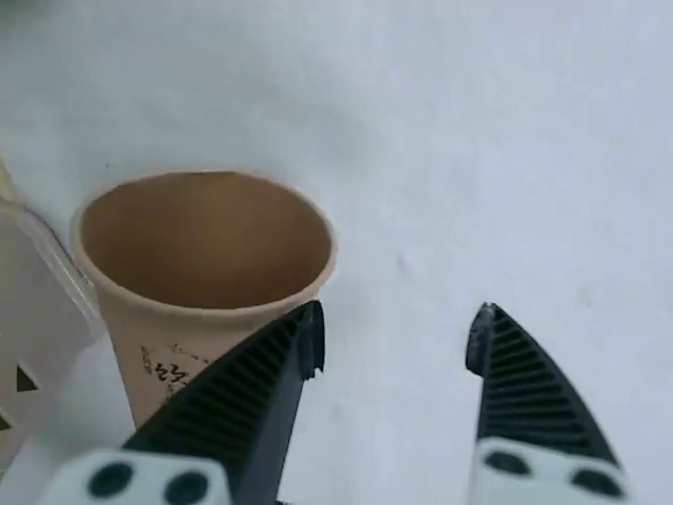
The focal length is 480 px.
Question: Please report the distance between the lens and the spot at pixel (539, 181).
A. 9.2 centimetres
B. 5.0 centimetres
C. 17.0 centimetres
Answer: C. 17.0 centimetres

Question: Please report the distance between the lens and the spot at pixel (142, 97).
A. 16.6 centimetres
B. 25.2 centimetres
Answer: A. 16.6 centimetres

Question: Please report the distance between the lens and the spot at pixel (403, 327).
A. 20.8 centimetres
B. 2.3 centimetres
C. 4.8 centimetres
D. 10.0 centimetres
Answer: A. 20.8 centimetres

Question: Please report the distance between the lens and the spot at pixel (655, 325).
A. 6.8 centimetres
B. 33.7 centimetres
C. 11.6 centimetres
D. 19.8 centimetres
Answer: D. 19.8 centimetres

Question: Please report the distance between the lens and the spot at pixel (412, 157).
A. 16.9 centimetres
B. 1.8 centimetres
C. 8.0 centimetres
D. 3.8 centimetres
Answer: A. 16.9 centimetres

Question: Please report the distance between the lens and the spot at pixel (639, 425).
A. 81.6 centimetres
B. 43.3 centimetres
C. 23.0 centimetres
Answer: C. 23.0 centimetres

